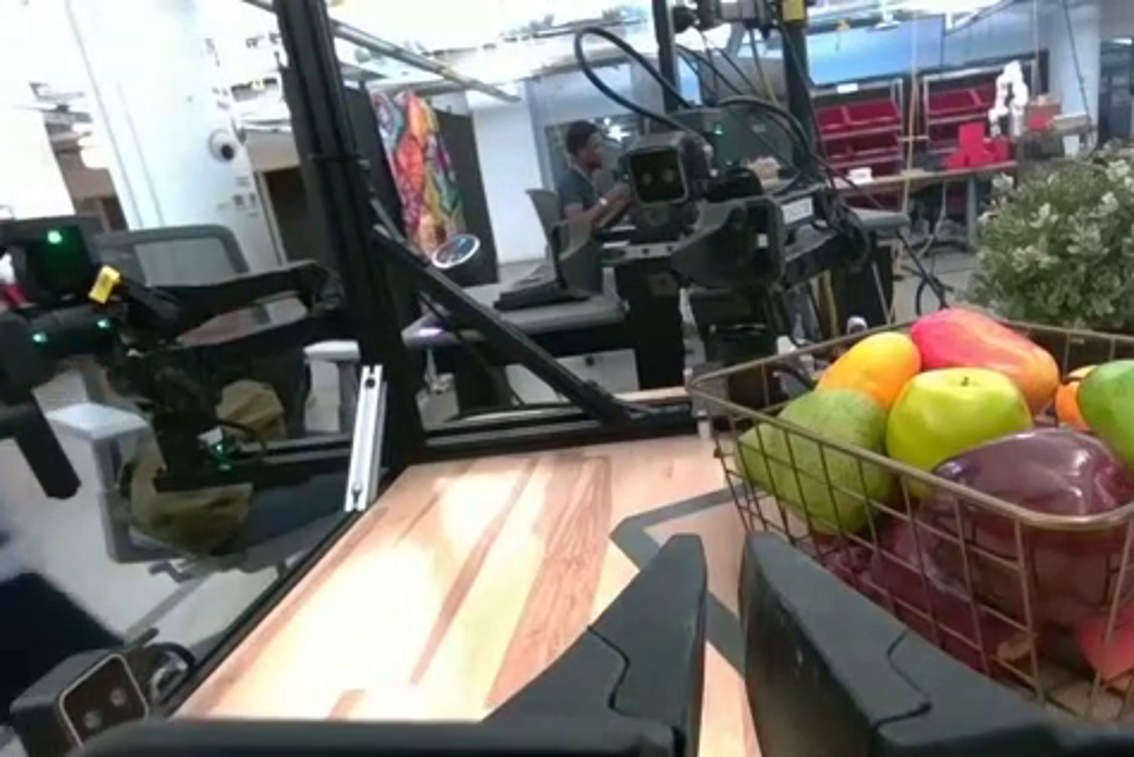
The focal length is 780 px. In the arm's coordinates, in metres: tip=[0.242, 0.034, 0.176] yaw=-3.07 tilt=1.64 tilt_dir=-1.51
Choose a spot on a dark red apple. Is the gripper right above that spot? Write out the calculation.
Dark red apple: pixel (1051, 469)
Spot straight below the gripper: below the image
Gap right in the image ≈ 0.136 m
Gap up in the image ≈ 0.178 m
Image right, in the arm's axes = (cos(yaw), sin(yaw)) = (cos(-3.07), sin(-3.07)) = (-0.997, -0.072)
Image up, in the arm's axes = (-sin(yaw), cos(yaw)) = (0.072, -0.997)
Move = gap right × image right + gap up × image up = 0.136 × (-0.997, -0.072) + 0.178 × (0.072, -0.997) = (-0.123, -0.187) m
Goal = tip + move = (0.242, 0.034) + (-0.123, -0.187) = (0.119, -0.153) m
Distance to move = √((-0.123)² + (-0.187)²) = 0.224 m
Lined up (within 0.02 m)? 0.224 ≥ 0.02, so no
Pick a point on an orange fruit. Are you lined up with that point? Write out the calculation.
Orange fruit: pixel (874, 368)
Spot straight below the gripper: below the image
Gap right in the image ≈ 0.109 m
Gap up in the image ≈ 0.313 m
Image right, in the arm's axes = (cos(yaw), sin(yaw)) = (cos(-3.07), sin(-3.07)) = (-0.997, -0.072)
Image up, in the arm's axes = (-sin(yaw), cos(yaw)) = (0.072, -0.997)
Move = gap right × image right + gap up × image up = 0.109 × (-0.997, -0.072) + 0.313 × (0.072, -0.997) = (-0.086, -0.320) m
Goal = tip + move = (0.242, 0.034) + (-0.086, -0.320) = (0.156, -0.286) m
Distance to move = √((-0.086)² + (-0.320)²) = 0.331 m
Lined up (within 0.02 m)? 0.331 ≥ 0.02, so no
